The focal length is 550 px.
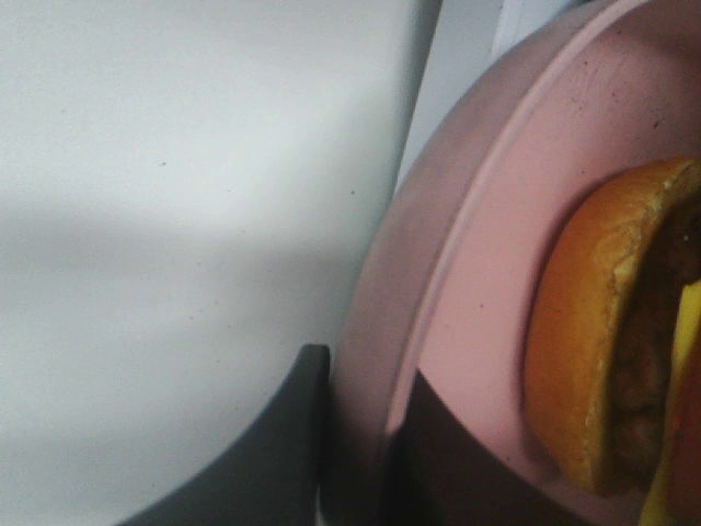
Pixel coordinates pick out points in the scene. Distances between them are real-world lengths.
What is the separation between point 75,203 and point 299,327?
83mm

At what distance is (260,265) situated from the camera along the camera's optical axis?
183 mm

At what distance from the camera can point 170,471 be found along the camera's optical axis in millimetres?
177

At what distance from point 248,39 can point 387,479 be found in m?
0.135

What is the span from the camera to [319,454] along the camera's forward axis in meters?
0.082

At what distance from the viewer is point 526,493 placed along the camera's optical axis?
6.7cm

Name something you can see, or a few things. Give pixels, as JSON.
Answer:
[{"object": "pink plate", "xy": [482, 275]}]

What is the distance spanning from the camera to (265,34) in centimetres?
17.1

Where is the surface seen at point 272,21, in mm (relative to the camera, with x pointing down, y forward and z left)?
(-69, 171, 25)

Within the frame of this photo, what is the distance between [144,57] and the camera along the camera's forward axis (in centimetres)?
15.4

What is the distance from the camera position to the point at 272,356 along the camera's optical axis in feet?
0.627

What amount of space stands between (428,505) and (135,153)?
0.418 feet

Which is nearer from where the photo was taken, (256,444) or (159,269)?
(256,444)

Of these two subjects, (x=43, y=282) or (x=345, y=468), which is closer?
(x=345, y=468)

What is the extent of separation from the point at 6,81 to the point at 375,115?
112 mm

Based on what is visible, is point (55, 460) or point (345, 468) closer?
point (345, 468)

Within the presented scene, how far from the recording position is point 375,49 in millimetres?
193

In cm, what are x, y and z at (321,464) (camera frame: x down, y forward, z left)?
(3.0, 7.4, 0.4)
